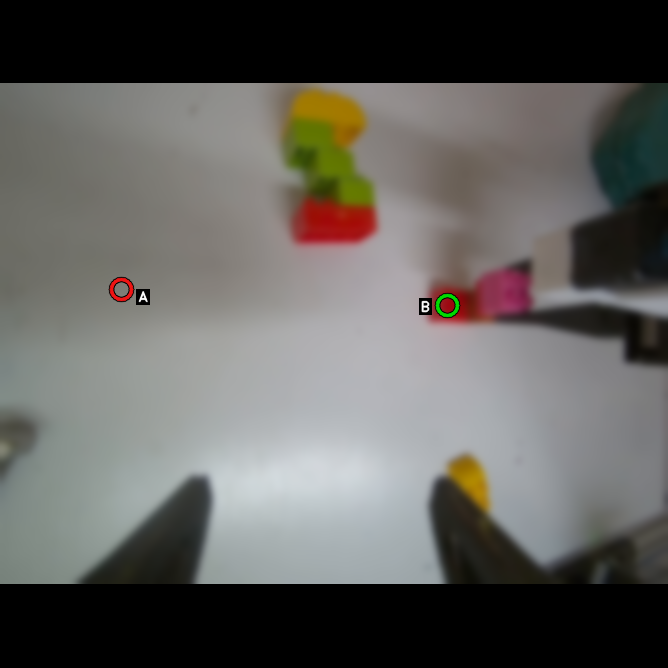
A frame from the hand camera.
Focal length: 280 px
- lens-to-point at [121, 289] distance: 18.3 centimetres
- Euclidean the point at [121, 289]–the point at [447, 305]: 27.9 centimetres
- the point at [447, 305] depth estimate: 28.7 centimetres
